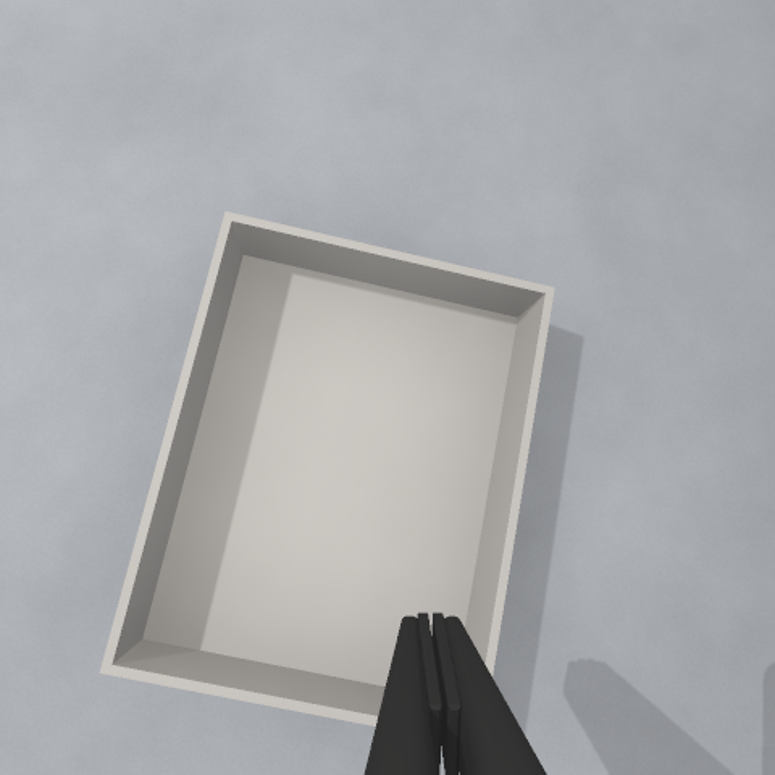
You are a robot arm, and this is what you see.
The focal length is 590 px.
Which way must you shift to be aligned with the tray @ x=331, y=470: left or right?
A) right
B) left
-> B) left
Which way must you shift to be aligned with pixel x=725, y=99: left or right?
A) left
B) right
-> B) right
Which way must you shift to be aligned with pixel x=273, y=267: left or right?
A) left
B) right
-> A) left
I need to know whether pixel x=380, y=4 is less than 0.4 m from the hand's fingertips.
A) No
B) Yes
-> B) Yes
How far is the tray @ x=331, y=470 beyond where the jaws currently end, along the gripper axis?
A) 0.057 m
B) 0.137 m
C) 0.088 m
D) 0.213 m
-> C) 0.088 m
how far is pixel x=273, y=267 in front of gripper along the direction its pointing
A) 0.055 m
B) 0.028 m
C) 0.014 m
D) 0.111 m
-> D) 0.111 m
